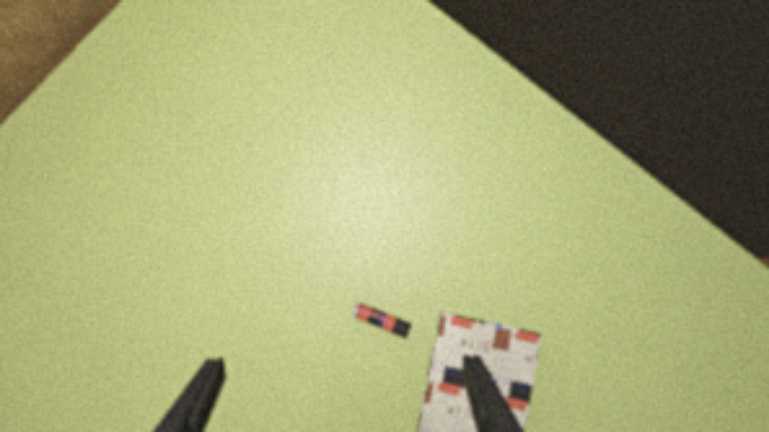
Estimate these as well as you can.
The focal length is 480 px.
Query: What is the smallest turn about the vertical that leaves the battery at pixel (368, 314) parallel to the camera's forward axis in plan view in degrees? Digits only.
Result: 63
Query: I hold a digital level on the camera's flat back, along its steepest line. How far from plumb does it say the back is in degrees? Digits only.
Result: 83
